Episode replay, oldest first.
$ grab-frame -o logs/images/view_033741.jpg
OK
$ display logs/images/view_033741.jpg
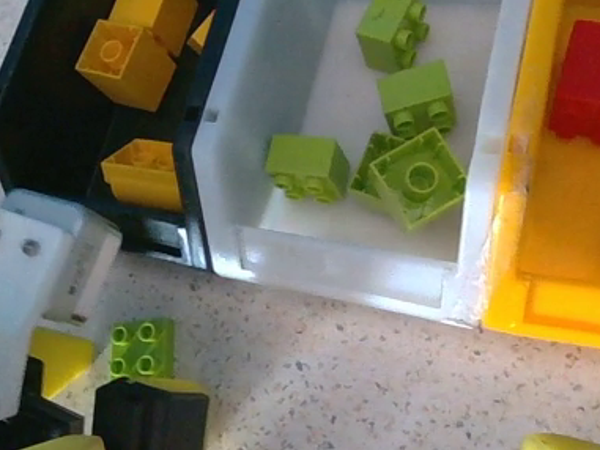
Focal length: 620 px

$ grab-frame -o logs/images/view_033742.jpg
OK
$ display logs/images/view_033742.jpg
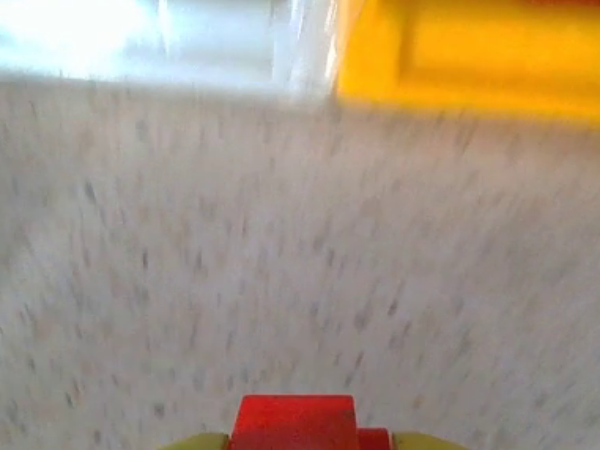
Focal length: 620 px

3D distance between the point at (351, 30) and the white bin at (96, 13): 0.067 meters.
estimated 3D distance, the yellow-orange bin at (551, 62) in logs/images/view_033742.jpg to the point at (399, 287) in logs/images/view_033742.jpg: 0.077 meters.
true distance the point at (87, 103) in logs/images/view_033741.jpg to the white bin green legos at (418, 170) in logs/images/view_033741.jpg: 0.199 meters.
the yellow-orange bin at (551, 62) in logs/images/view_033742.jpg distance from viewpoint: 0.145 meters.
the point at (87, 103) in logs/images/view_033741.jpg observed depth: 0.351 meters.
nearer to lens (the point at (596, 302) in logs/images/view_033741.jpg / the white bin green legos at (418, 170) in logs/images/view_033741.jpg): The point at (596, 302) in logs/images/view_033741.jpg.
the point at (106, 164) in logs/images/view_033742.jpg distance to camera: 0.202 meters.
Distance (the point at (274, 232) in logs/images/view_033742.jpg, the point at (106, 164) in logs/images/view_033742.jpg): 0.060 meters.
